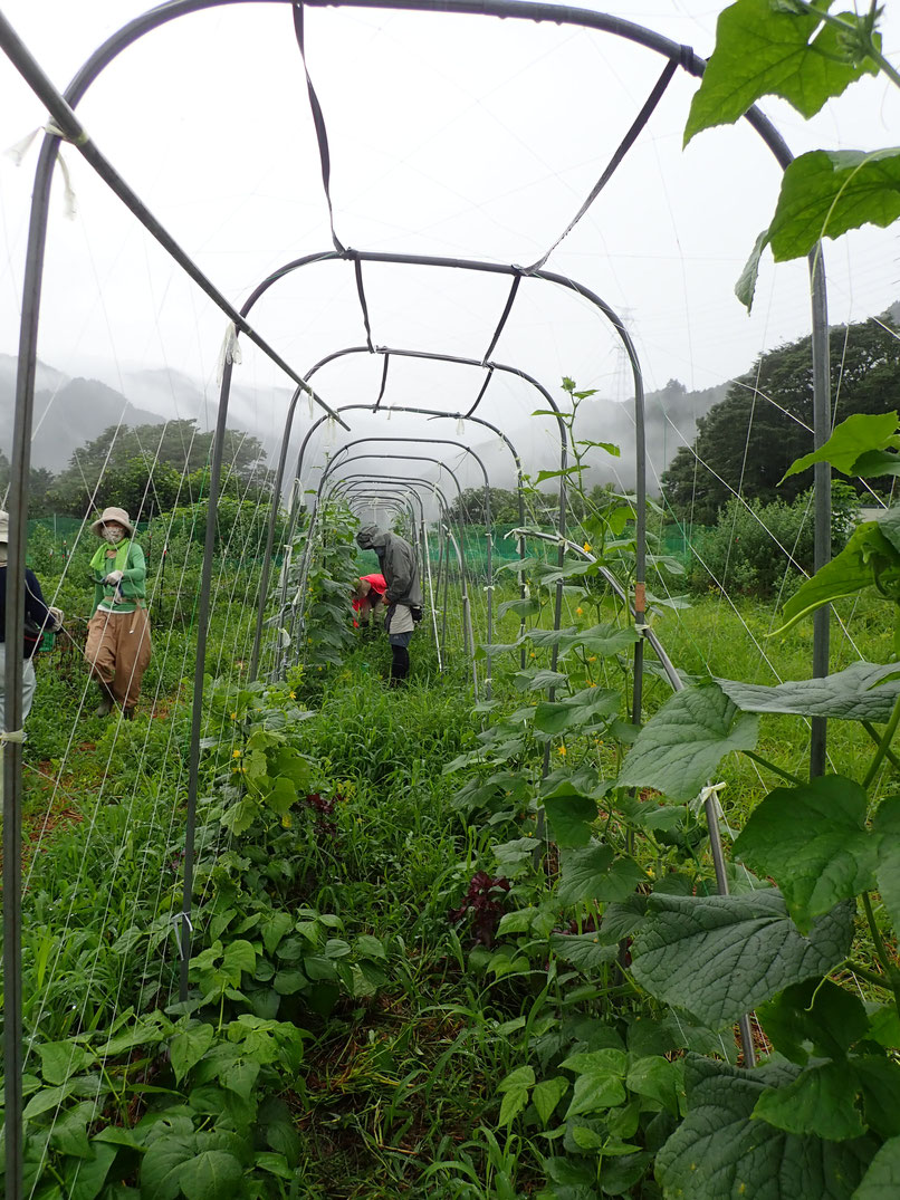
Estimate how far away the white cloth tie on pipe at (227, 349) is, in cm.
189.9
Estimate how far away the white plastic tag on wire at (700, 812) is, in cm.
131.2
